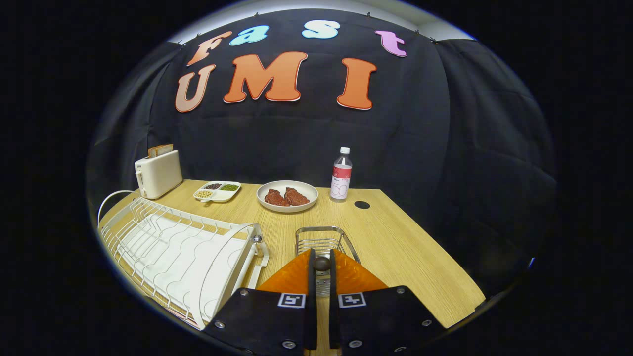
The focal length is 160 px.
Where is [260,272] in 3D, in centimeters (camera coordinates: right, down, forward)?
(-9.9, 16.6, 21.6)

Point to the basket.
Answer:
[324,240]

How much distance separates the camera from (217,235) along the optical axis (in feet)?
0.905

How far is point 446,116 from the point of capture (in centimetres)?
56.2

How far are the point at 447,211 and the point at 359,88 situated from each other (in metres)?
0.793

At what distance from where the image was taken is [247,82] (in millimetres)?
499

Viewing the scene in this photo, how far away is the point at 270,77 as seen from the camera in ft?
1.645

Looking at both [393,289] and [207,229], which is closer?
[393,289]

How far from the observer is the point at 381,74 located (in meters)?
0.518

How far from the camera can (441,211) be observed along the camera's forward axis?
0.668m

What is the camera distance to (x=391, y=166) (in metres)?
0.685

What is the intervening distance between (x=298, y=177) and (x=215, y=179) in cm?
41.2

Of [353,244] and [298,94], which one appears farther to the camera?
[298,94]

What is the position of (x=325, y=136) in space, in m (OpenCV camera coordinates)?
(0.017, -0.215, 0.613)

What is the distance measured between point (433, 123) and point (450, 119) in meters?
0.137

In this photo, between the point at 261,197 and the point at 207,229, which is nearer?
the point at 207,229

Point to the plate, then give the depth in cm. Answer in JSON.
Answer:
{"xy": [287, 196], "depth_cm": 48.3}

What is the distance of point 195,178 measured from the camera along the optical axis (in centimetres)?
65.4

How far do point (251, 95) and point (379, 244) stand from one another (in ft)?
2.415
